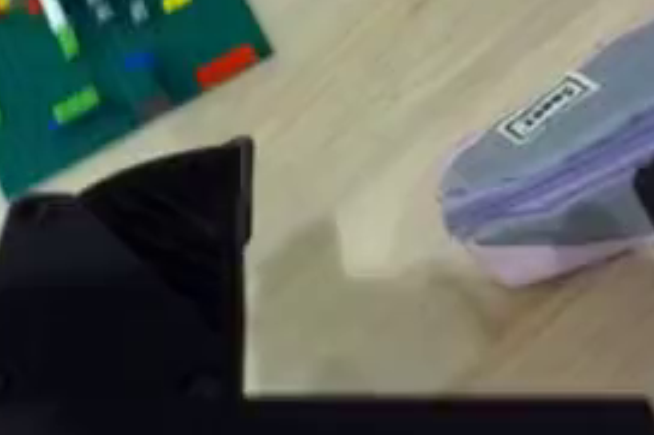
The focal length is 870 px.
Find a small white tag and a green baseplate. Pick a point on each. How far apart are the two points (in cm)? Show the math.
Small white tag: pixel (525, 126), depth ≈ 35.8 cm
Green baseplate: pixel (140, 61), depth ≈ 45.4 cm
Offset across the image ≈ 17.2 cm
Depth offset = 45.4 − 35.8 = 9.6 cm
Distance = √(offset across the image² + depth offset²) = √(17.2² + 9.6²) = 19.7 cm
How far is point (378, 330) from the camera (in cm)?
40.4
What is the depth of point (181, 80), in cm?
45.8
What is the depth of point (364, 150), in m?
0.43
